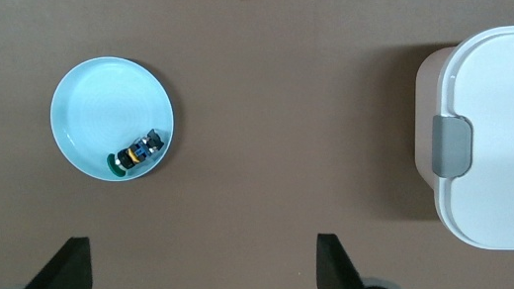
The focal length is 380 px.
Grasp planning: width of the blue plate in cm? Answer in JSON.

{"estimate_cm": 18.5}

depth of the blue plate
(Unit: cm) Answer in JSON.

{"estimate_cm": 56.9}

